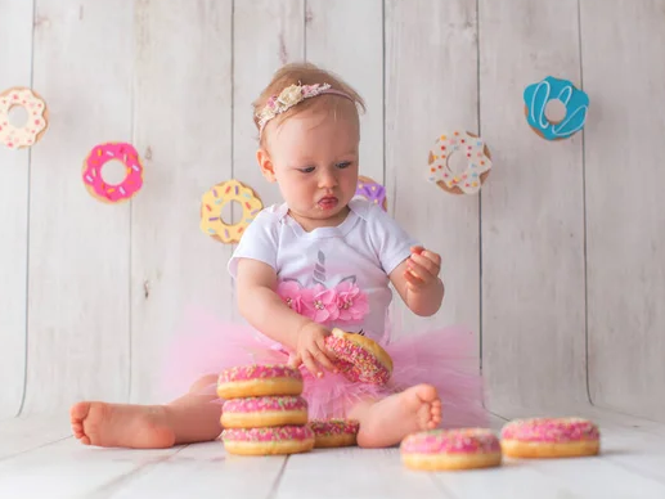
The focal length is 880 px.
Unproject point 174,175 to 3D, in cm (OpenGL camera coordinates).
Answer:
(-37, 17, -206)

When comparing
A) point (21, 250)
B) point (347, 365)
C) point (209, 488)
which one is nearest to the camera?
point (209, 488)

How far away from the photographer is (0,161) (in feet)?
6.78

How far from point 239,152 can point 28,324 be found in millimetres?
633

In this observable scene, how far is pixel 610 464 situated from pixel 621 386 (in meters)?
1.04

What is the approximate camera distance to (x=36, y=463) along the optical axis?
1201 millimetres

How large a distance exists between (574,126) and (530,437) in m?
1.12

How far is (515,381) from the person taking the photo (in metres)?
2.06

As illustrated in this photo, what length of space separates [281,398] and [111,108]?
1103 millimetres

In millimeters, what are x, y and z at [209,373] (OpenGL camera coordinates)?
(-225, -227, -1610)

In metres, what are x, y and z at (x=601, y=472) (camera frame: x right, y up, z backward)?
(0.31, -0.26, -1.03)

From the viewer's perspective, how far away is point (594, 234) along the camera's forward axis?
208 centimetres

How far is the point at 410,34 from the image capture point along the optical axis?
2.10m

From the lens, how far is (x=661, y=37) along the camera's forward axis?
7.00 ft

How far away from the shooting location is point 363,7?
82.7 inches

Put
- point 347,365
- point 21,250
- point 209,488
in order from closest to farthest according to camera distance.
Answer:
1. point 209,488
2. point 347,365
3. point 21,250

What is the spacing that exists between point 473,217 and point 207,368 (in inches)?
30.3

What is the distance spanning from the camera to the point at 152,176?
6.76ft

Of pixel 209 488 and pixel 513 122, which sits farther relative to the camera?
pixel 513 122

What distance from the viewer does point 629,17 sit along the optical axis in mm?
2127

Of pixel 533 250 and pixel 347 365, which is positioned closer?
pixel 347 365

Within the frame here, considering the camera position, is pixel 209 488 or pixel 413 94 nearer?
pixel 209 488

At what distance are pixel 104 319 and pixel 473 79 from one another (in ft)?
3.39
